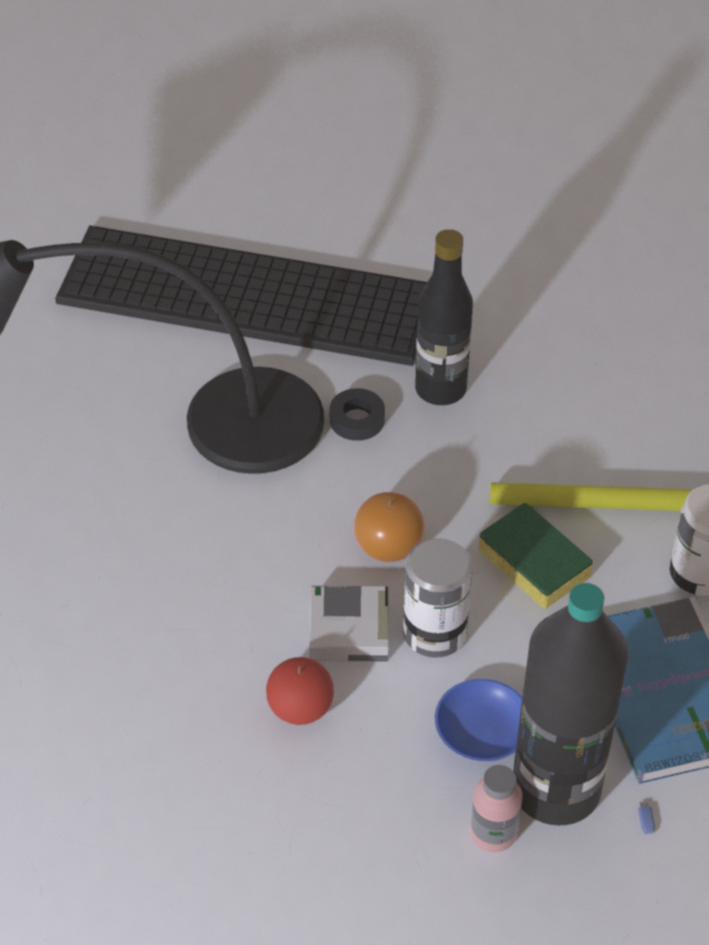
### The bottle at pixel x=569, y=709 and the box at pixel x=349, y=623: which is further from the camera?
the box

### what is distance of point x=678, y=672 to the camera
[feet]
6.6 ft

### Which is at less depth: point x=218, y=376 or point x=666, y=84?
point x=218, y=376

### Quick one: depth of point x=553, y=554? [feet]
6.9 ft

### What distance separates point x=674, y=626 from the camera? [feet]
6.7 ft

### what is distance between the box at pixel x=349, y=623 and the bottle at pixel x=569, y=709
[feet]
1.1 ft

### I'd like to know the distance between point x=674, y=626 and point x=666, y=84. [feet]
2.9 ft

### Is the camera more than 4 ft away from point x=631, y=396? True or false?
true

